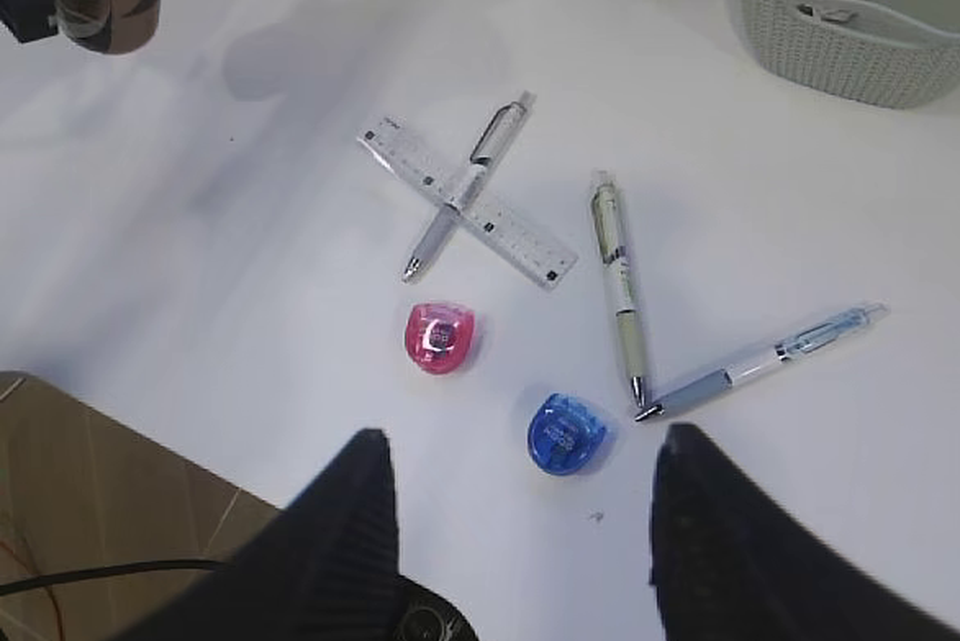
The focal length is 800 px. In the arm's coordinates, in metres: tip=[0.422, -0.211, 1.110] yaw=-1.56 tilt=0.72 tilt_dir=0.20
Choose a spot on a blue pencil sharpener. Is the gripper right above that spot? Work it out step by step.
Blue pencil sharpener: at (566, 433)
Spot straight below the gripper: (604, 491)
Error right in the picture ≈ -0.019 m
Error up in the picture ≈ 0.029 m
Picture right, in the arm's axes = (cos(yaw), sin(yaw)) = (cos(-1.56), sin(-1.56)) = (0.011, -1.000)
Picture up, in the arm's axes = (-sin(yaw), cos(yaw)) = (1.000, 0.011)
Move = error right × picture right + error up × picture up = -0.019 × (0.011, -1.000) + 0.029 × (1.000, 0.011) = (0.029, 0.019) m
New position = tip + move = (0.422, -0.211) + (0.029, 0.019) = (0.451, -0.192) m
Length of the move = √(0.029² + 0.019²) = 0.035 m
Lined up (within 0.02 m)? 0.035 ≥ 0.02, so no
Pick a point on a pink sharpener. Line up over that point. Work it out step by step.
Pink sharpener: at (438, 335)
Spot straight below the gripper: (604, 491)
Error right in the picture ≈ -0.092 m
Error up in the picture ≈ 0.087 m
Picture right, in the arm's axes = (cos(yaw), sin(yaw)) = (cos(-1.56), sin(-1.56)) = (0.011, -1.000)
Picture up, in the arm's axes = (-sin(yaw), cos(yaw)) = (1.000, 0.011)
Move = error right × picture right + error up × picture up = -0.092 × (0.011, -1.000) + 0.087 × (1.000, 0.011) = (0.086, 0.093) m
New position = tip + move = (0.422, -0.211) + (0.086, 0.093) = (0.508, -0.118) m
Length of the move = √(0.086² + 0.093²) = 0.127 m
Lined up already (within 0.02 m)? 0.127 ≥ 0.02, so no
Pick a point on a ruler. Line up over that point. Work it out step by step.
Ruler: at (398, 148)
Spot straight below the gripper: (604, 491)
Error right in the picture ≈ -0.125 m
Error up in the picture ≈ 0.214 m
Picture right, in the arm's axes = (cos(yaw), sin(yaw)) = (cos(-1.56), sin(-1.56)) = (0.011, -1.000)
Picture up, in the arm's axes = (-sin(yaw), cos(yaw)) = (1.000, 0.011)
Move = error right × picture right + error up × picture up = -0.125 × (0.011, -1.000) + 0.214 × (1.000, 0.011) = (0.213, 0.127) m
New position = tip + move = (0.422, -0.211) + (0.213, 0.127) = (0.635, -0.084) m
Length of the move = √(0.213² + 0.127²) = 0.248 m
Lined up already (within 0.02 m)? 0.248 ≥ 0.02, so no
